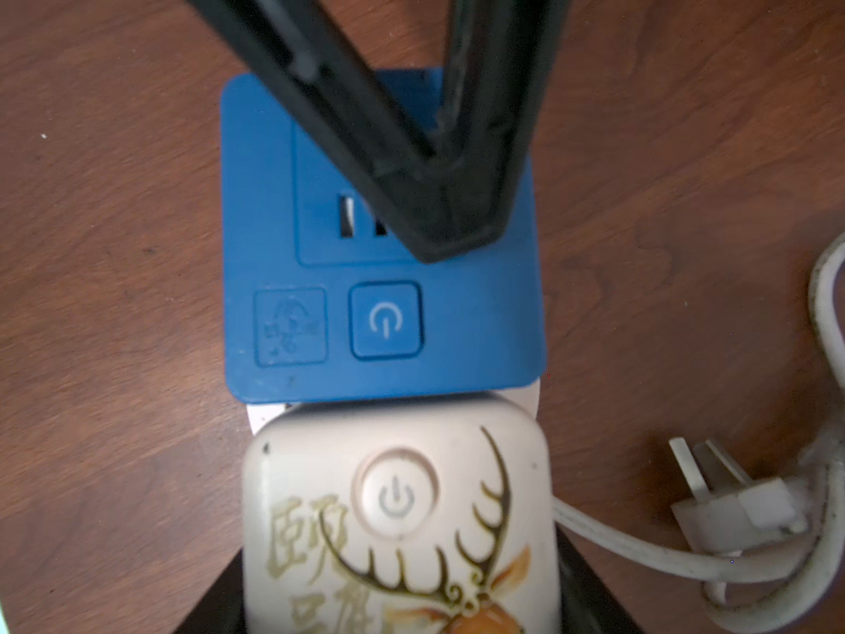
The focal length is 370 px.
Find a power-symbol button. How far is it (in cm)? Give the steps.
Pixel: (385, 320)
Opposite edges: (350, 322), (420, 318)
Span in pixels = √((420 − 350)² + (322 − 318)²) = 70 px
Actual span ≈ 1.3 cm
Depth = focal length × actual span / span in pixels = 370 × 1.3 / 70 = 6.9 cm
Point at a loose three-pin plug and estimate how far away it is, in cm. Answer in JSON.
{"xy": [725, 499], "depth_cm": 13.1}
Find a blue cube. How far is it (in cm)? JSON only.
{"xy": [470, 330], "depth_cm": 6.9}
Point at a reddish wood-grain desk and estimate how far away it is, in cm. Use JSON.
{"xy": [75, 284], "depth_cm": 14.4}
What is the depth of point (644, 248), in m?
0.15
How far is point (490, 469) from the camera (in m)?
0.06
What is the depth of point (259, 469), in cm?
6.3
